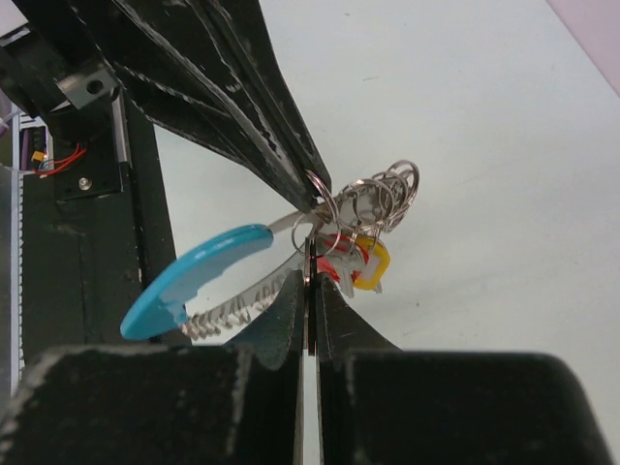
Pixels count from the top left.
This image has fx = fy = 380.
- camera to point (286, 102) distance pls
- Estimated at 11.4 cm.
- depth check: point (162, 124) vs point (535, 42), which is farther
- Point (535, 42) is further.
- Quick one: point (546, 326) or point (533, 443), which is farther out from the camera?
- Point (546, 326).
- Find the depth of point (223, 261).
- Point (223, 261) sits about 13.6 cm away.
